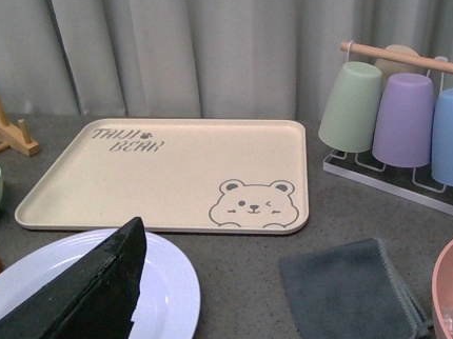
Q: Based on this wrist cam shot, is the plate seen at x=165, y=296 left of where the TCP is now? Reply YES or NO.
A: YES.
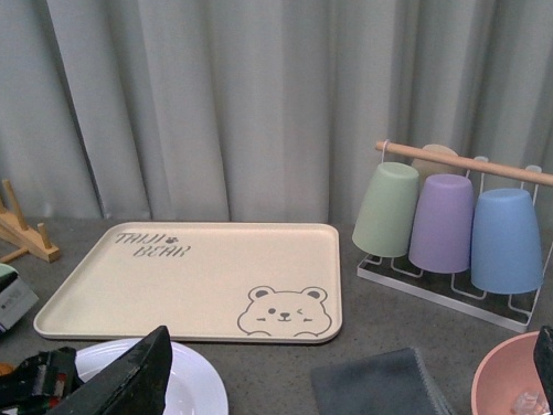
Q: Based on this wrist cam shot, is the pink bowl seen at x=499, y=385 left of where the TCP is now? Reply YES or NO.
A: NO.
